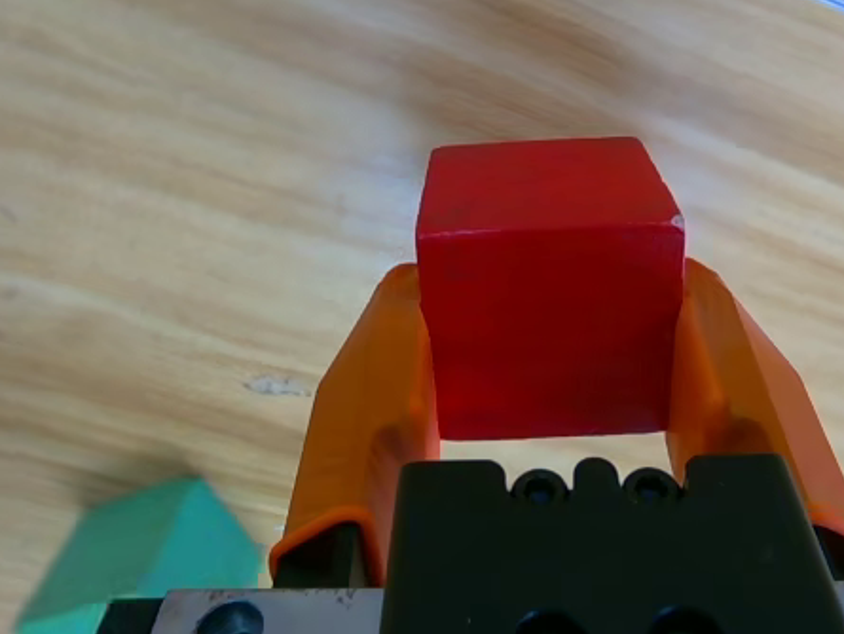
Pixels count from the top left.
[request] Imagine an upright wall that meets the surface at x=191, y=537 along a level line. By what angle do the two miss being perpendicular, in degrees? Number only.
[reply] 88
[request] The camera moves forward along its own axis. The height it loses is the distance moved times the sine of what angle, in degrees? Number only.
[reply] 57
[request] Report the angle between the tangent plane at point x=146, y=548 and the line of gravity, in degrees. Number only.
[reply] 0
